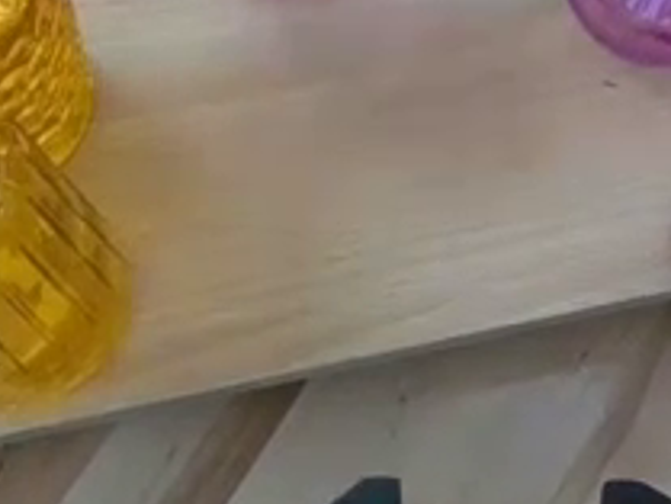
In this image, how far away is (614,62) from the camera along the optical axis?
1.089 ft

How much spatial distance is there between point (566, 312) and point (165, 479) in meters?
0.138

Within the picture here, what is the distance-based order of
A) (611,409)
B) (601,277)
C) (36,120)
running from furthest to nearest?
(611,409) → (601,277) → (36,120)

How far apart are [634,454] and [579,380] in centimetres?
3.0

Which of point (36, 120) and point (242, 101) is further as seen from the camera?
point (242, 101)

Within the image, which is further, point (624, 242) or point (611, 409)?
point (611, 409)

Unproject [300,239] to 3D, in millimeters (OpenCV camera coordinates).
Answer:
(-10, -3, 313)

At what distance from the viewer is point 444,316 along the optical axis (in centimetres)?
30.5

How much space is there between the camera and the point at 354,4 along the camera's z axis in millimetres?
339

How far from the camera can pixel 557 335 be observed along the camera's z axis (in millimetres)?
348

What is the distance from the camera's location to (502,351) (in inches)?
13.63

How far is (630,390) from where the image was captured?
34.2cm

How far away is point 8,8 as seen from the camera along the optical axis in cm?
25.4

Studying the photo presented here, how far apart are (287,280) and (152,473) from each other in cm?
8.1

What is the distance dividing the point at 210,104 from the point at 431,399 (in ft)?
0.385

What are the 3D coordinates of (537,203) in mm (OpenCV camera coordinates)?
(62, -14, 316)

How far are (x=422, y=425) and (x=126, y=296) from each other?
0.104 m

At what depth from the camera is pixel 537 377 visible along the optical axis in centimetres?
34.3

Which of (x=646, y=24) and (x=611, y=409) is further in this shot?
(x=611, y=409)

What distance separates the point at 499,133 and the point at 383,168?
0.038 metres

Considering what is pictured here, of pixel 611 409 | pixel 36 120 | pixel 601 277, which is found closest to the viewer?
pixel 36 120

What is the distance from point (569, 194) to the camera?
317mm

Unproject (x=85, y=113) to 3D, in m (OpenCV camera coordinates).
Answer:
(-0.073, -0.040, 0.318)
